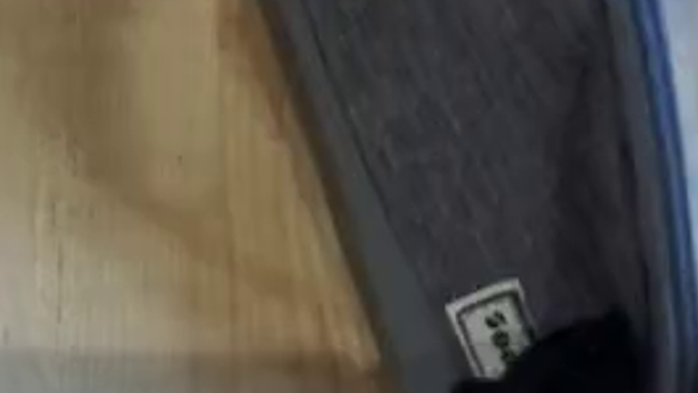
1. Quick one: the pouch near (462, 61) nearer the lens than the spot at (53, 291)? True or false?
True.
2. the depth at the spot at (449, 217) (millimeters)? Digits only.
212
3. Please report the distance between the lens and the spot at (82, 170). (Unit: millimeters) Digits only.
251
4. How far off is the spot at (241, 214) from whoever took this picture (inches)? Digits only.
10.1
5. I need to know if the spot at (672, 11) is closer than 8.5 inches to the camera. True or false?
False.
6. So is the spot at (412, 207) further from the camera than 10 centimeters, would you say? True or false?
True.
